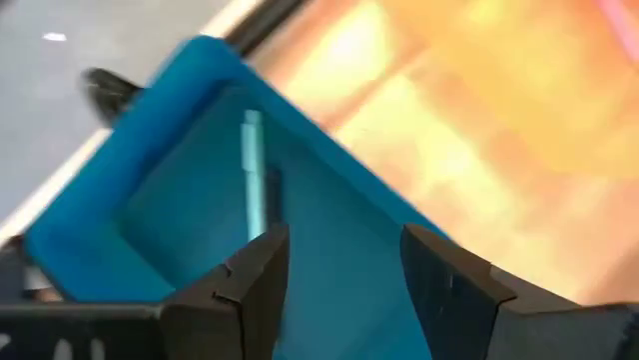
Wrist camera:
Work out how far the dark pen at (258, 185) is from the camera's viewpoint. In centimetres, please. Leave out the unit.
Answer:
26.2
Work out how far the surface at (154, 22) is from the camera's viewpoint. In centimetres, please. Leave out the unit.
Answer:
28.1
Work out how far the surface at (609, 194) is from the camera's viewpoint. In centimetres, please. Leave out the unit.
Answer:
24.3
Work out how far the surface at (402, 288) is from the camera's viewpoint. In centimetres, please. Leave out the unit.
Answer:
25.2
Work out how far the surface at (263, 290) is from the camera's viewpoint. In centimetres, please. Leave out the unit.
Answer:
7.1
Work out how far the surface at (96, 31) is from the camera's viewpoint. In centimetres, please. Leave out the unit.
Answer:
28.6
